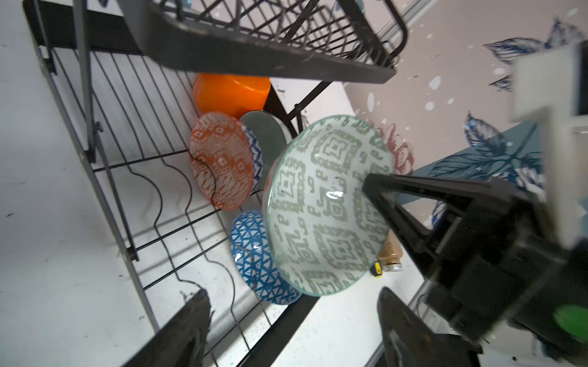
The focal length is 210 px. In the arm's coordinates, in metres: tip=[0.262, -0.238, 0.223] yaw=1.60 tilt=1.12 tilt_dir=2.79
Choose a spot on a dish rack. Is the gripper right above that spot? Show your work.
Dish rack: pixel (117, 64)
Spot straight below the gripper: (179, 305)
Gap right in the picture ≈ -0.148 m
Gap up in the picture ≈ 0.267 m
Picture right, in the arm's axes = (cos(yaw), sin(yaw)) = (cos(1.60), sin(1.60)) = (-0.029, 1.000)
Picture up, in the arm's axes = (-sin(yaw), cos(yaw)) = (-1.000, -0.029)
Move = gap right × picture right + gap up × picture up = -0.148 × (-0.029, 1.000) + 0.267 × (-1.000, -0.029) = (-0.263, -0.156) m
New position = tip + move = (0.262, -0.238) + (-0.263, -0.156) = (-0.001, -0.394) m
Length of the move = √((-0.263)² + (-0.156)²) = 0.306 m
Lined up (within 0.02 m)? 0.306 ≥ 0.02, so no
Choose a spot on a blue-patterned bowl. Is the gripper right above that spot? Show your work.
Blue-patterned bowl: pixel (258, 270)
Spot straight below the gripper: (179, 305)
Gap right in the picture ≈ 0.089 m
Gap up in the picture ≈ 0.039 m
Picture right, in the arm's axes = (cos(yaw), sin(yaw)) = (cos(1.60), sin(1.60)) = (-0.029, 1.000)
Picture up, in the arm's axes = (-sin(yaw), cos(yaw)) = (-1.000, -0.029)
Move = gap right × picture right + gap up × picture up = 0.089 × (-0.029, 1.000) + 0.039 × (-1.000, -0.029) = (-0.042, 0.088) m
New position = tip + move = (0.262, -0.238) + (-0.042, 0.088) = (0.220, -0.150) m
Length of the move = √((-0.042)² + 0.088²) = 0.098 m
Lined up (within 0.02 m)? 0.098 ≥ 0.02, so no
